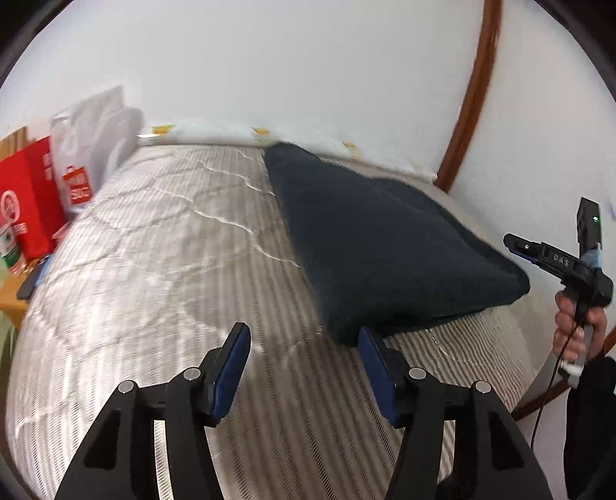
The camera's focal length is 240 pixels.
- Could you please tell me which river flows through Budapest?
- The Danube
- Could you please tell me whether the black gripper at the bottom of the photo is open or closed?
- It is open
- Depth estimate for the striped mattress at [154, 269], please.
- 7.9 in
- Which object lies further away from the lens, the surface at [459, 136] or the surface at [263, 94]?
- the surface at [459, 136]
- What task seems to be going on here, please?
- Folding or arranging dark fabric
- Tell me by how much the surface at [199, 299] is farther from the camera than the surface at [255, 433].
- 2.7 in
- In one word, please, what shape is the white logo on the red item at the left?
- Round
